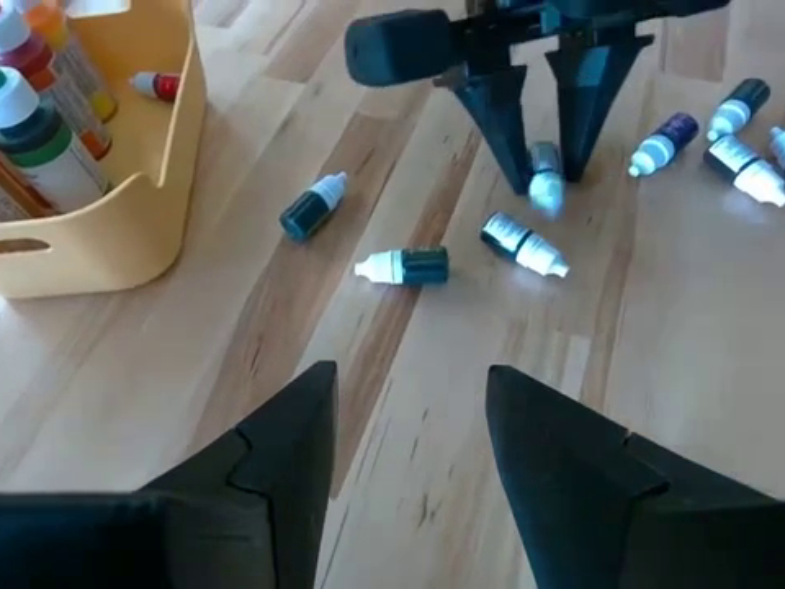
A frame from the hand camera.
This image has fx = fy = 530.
<question>What is the two-direction offset between the gripper axis and the white cap at (4, 107) in m? No need to be exact. Use signs: + is right and up.</question>
<answer>(-0.19, 0.06)</answer>
<question>How far forward must the end effector still travel before its fingertips draw even with the white cap at (4, 107) in m? No need to be exact.</question>
<answer>0.17</answer>
